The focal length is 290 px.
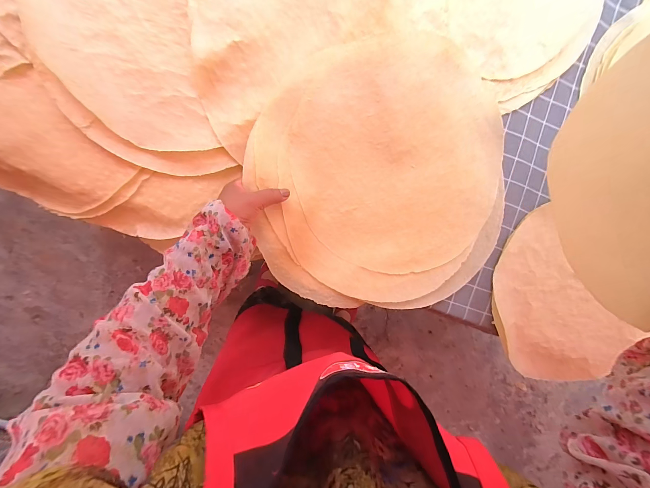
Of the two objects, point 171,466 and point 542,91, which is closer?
point 171,466

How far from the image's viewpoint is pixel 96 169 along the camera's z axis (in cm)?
42.0

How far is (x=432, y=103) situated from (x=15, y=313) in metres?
1.501

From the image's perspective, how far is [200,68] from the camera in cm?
41.0

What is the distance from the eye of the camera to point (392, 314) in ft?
4.142

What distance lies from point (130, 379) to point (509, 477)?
0.323 m

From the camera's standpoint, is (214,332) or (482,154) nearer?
(482,154)

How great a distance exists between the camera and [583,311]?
0.549 m

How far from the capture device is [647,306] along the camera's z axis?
0.926 ft

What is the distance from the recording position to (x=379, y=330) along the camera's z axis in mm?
1268

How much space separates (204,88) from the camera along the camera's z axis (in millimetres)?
420

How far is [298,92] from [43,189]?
402mm

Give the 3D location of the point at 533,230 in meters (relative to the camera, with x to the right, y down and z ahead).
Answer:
(0.373, -0.025, 0.523)

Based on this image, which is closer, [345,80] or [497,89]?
[345,80]

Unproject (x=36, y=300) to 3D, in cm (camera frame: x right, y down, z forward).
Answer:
(-107.2, 21.0, 108.6)

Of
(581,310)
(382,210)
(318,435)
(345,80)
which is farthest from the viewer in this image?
(581,310)

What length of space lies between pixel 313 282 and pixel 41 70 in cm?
46.1

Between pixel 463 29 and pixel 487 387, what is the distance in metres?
1.451

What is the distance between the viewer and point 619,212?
34.4 cm

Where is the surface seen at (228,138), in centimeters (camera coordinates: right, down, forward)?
(-14.1, -15.5, 43.0)

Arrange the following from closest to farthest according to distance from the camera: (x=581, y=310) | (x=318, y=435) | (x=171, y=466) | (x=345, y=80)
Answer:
1. (x=171, y=466)
2. (x=318, y=435)
3. (x=345, y=80)
4. (x=581, y=310)

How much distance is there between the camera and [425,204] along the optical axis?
497 millimetres

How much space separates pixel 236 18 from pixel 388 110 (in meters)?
0.251
